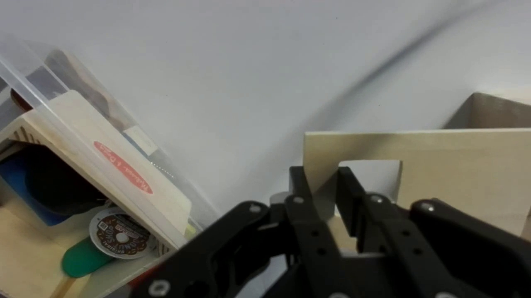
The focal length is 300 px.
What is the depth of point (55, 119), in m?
0.189
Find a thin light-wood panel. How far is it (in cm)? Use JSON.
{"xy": [460, 161], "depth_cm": 16.2}
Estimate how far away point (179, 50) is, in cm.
26.4
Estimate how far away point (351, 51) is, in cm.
26.5
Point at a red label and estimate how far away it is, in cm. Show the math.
Location: (125, 167)
Opposite edges: (97, 141), (151, 193)
Apparent size = √((151 - 97)² + (193 - 141)²) = 75 px
Real size ≈ 5.3 cm
Distance from the camera = focal length × real size / apparent size = 300 × 5.3 / 75 = 21.2 cm
